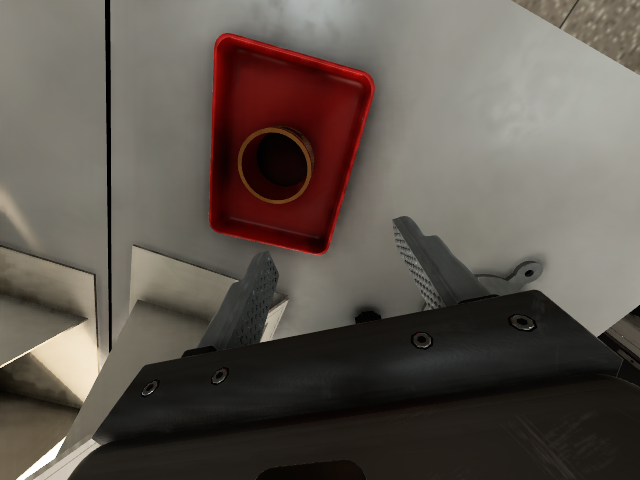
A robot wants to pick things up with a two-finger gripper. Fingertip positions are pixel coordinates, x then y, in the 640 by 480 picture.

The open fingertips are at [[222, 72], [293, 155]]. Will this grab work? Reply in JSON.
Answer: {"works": false, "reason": "slips"}

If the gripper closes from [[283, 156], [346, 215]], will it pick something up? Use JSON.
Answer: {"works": false, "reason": "blocked"}

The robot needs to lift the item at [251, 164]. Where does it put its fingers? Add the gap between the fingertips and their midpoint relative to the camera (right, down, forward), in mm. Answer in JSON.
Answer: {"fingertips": [[247, 124], [311, 195]], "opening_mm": 80, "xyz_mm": [-34, -70, 218]}

